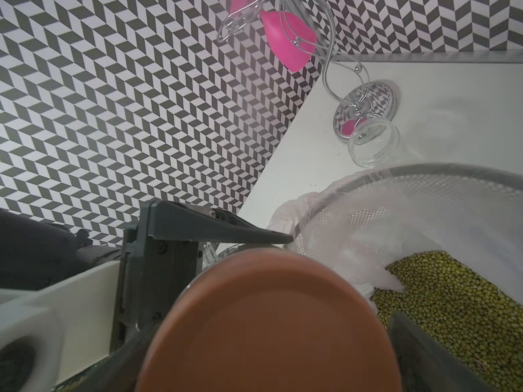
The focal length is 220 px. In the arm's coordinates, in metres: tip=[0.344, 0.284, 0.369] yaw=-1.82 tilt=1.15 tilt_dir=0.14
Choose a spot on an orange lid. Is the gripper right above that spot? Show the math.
Orange lid: at (218, 344)
Where the gripper would land: (420, 341)
Gap right in the picture ≈ 0.009 m, after correcting for the viewing angle (in raw pixels, the point is left of the landing spot)
Gap up in the picture ≈ -0.005 m
Picture right, in the arm's axes = (cos(yaw), sin(yaw)) = (cos(-1.82), sin(-1.82)) = (-0.247, -0.969)
Picture up, in the arm's axes = (-sin(yaw), cos(yaw)) = (0.969, -0.247)
Move = gap right × picture right + gap up × picture up = 0.009 × (-0.247, -0.969) + (-0.005) × (0.969, -0.247) = (-0.007, -0.007) m
New position = tip + move = (0.344, 0.284) + (-0.007, -0.007) = (0.337, 0.277) m
Length of the move = √((-0.007)² + (-0.007)²) = 0.010 m
Lined up (within 0.02 m)? 0.010 < 0.02, so yes
